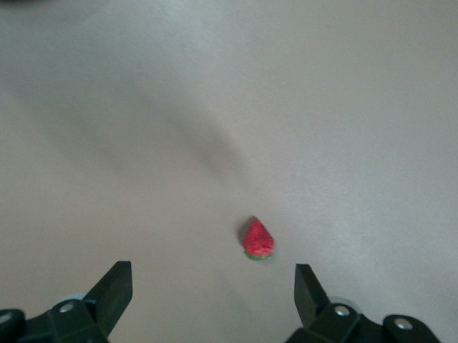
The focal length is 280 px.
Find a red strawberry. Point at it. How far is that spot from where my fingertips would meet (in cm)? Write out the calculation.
Where the fingertips would meet: at (213, 279), depth ~ 16.4 cm
Red strawberry: at (258, 241), depth ~ 27.4 cm
Ahead = object depth - fingertip depth = 27.4 - 16.4 = 11.0 cm
Right of the fingertips ~ 3.7 cm
Down from the fingertips ~ 0.4 cm
Total distance = sqrt(ahead**2 + right**2 + down**2) = sqrt(11.0**2 + 3.7**2 + 0.4**2) = 11.6 cm
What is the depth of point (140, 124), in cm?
27.5
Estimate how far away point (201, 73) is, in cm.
26.6
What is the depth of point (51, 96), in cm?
27.2
